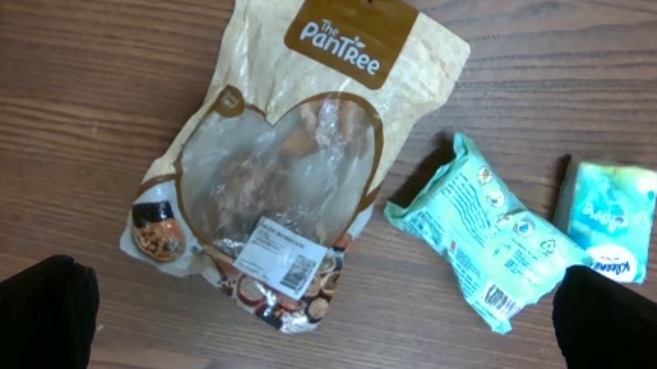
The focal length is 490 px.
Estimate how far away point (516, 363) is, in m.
0.34
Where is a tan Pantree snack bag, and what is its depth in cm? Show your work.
Location: (340, 64)
Opposite edges: (207, 98), (379, 185)
Size in pixels = √((379 - 207)² + (185 - 98)²) = 193 px
True size ≈ 12.9 cm
Distance = focal length × true size / size in pixels = 490 × 12.9 / 193 = 32.8 cm
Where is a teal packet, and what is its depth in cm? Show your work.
Location: (509, 254)
Opposite edges: (453, 268), (520, 202)
Size in pixels = √((520 - 453)² + (268 - 202)²) = 94 px
True size ≈ 6.1 cm
Distance = focal length × true size / size in pixels = 490 × 6.1 / 94 = 31.8 cm
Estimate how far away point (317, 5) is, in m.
0.32
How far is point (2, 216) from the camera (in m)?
0.35
